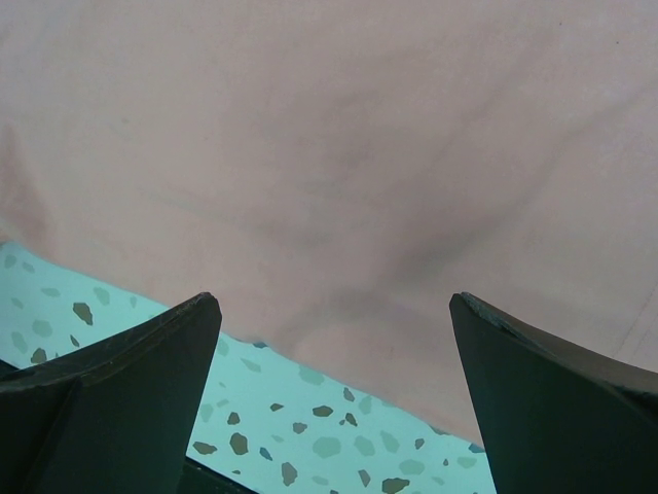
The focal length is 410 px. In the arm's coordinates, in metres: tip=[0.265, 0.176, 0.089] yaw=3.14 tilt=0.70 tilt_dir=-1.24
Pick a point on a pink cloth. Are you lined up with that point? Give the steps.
Pink cloth: pixel (336, 165)
Where the gripper would land if it went straight down: (372, 255)
Gap right in the picture ≈ -0.019 m
Gap up in the picture ≈ 0.048 m
Picture right, in the arm's axes = (cos(yaw), sin(yaw)) = (cos(3.14), sin(3.14)) = (-1.000, 0.002)
Picture up, in the arm's axes = (-sin(yaw), cos(yaw)) = (-0.002, -1.000)
Move = gap right × picture right + gap up × picture up = -0.019 × (-1.000, 0.002) + 0.048 × (-0.002, -1.000) = (0.019, -0.048) m
Target = tip + move = (0.265, 0.176) + (0.019, -0.048) = (0.284, 0.128) m
Distance to move = √(0.019² + (-0.048)²) = 0.052 m
Lined up (within 0.02 m)? 0.052 ≥ 0.02, so no
